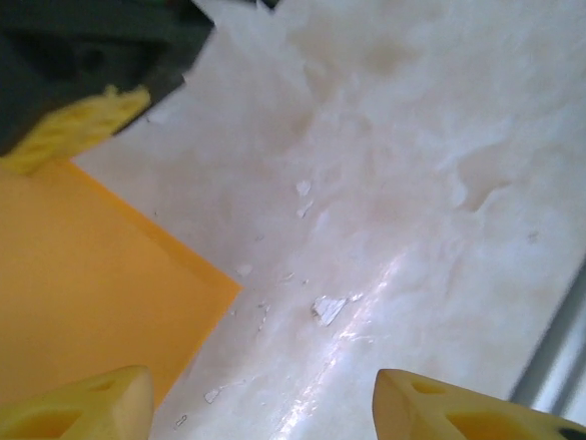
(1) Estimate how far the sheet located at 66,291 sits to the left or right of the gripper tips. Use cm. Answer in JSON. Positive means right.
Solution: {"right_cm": -8.1}
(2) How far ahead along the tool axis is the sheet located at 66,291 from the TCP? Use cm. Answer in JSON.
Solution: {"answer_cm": 6.7}
